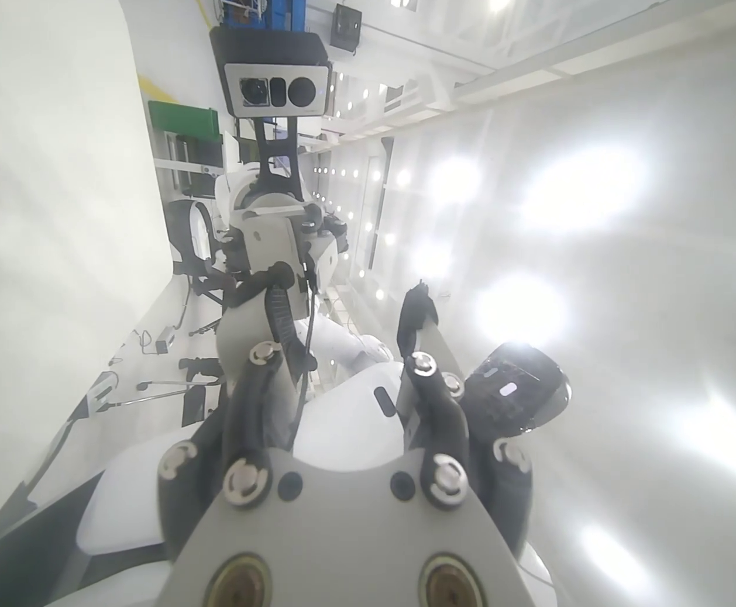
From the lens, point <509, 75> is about 2.446m away.
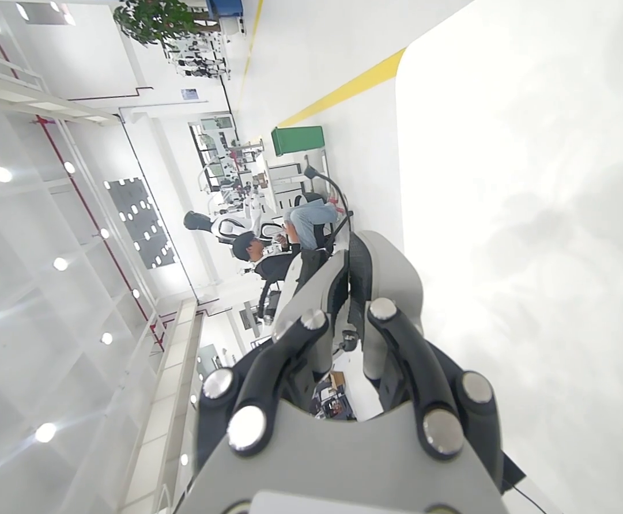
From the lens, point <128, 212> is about 6.833m away.
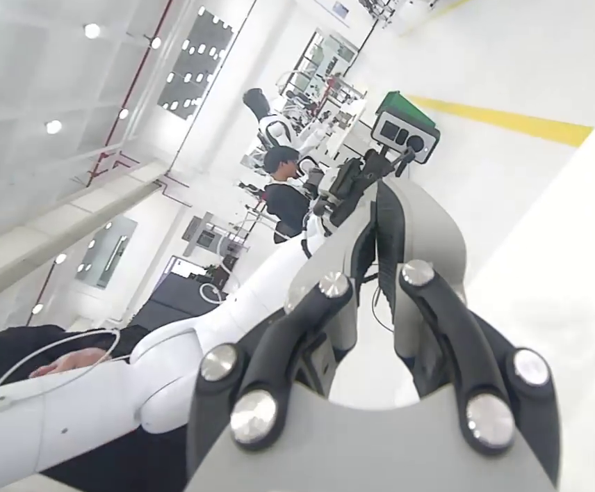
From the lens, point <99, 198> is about 7.279m away.
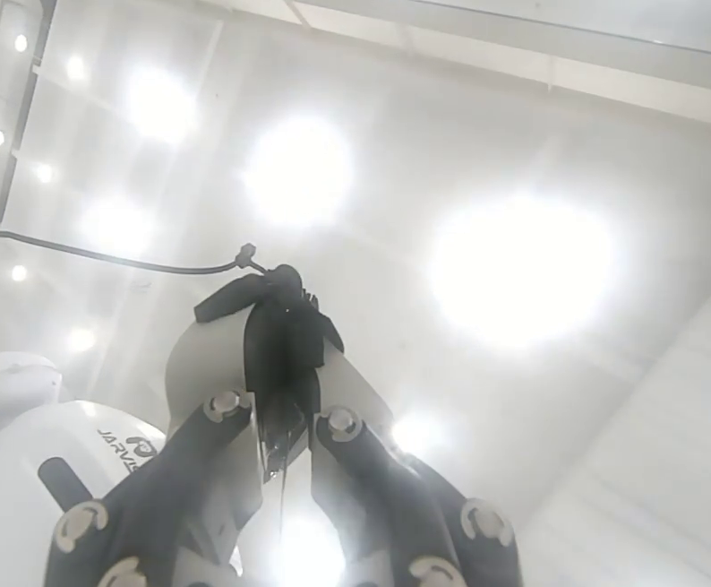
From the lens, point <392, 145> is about 2.637m away.
